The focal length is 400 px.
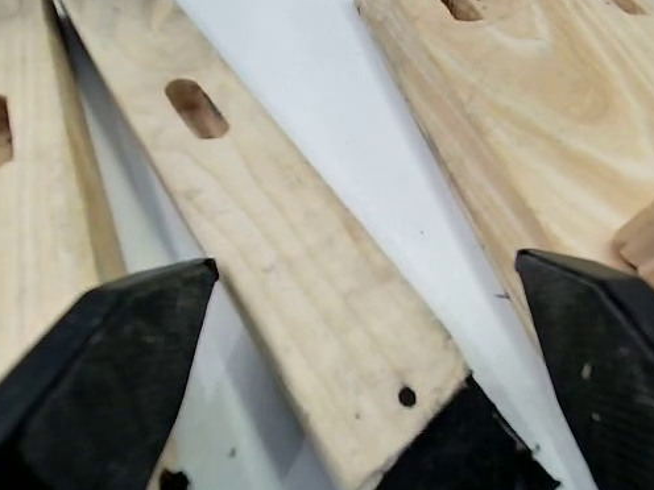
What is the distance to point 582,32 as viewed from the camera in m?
0.173

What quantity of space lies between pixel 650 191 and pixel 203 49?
160 millimetres

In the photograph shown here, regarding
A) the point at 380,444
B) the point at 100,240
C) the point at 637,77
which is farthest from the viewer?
the point at 637,77

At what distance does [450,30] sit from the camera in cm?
16.3

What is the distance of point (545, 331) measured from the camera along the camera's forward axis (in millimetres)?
78

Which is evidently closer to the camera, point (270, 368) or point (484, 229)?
point (270, 368)

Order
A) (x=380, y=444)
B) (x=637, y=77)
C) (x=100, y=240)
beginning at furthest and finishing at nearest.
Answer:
(x=637, y=77) → (x=100, y=240) → (x=380, y=444)

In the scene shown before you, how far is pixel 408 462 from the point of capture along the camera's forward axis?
7.8cm

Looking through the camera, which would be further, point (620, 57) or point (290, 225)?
point (620, 57)

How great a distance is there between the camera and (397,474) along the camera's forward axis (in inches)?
3.02

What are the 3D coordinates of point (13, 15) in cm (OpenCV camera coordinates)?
(-11.6, -8.5, 15.2)

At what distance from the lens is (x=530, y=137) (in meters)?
0.134

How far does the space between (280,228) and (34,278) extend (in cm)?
5.8

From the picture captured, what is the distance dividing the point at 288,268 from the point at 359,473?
0.048 meters

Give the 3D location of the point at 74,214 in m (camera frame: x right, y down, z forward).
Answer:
(-0.065, -0.008, 0.105)

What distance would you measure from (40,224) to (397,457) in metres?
0.101

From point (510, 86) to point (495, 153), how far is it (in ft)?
0.122

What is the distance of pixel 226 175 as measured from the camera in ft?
0.378

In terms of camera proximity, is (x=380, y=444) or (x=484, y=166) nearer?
(x=380, y=444)

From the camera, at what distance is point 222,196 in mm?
111

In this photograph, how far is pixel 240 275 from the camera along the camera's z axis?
0.323 ft

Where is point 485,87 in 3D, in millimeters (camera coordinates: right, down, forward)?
(58, -58, 146)

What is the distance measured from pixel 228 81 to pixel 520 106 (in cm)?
10.3
